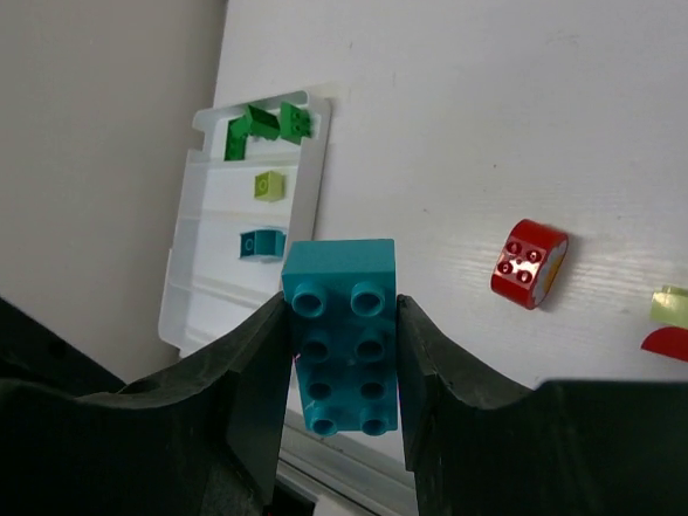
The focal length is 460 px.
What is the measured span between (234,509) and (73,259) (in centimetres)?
69.6

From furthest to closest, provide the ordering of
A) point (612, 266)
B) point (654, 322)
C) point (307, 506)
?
1. point (307, 506)
2. point (612, 266)
3. point (654, 322)

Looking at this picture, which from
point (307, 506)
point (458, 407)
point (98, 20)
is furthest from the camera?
point (98, 20)

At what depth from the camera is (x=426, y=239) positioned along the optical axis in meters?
0.434

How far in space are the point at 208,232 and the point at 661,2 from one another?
594mm

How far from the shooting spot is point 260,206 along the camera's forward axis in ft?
2.018

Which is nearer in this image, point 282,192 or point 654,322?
point 654,322

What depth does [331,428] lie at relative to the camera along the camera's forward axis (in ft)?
0.487

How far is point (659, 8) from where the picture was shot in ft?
1.031

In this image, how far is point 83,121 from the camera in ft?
2.188

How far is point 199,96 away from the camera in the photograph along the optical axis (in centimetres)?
78.5

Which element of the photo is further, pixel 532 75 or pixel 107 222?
pixel 107 222

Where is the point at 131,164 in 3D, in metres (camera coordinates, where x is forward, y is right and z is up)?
(0.717, -0.328, 0.145)

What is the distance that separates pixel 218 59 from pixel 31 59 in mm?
283

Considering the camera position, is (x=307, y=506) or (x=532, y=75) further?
(x=307, y=506)

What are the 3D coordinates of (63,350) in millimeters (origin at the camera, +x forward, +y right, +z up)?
(206, -123, -40)

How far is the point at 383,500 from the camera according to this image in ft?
1.478

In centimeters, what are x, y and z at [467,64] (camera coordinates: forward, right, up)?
(42.1, 11.6, 18.1)

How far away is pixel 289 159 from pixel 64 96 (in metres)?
0.347

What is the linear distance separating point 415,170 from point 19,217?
0.534 m

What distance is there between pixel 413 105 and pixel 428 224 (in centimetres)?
12.5

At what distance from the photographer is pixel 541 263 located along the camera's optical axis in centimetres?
32.3

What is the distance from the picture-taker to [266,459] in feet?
0.349
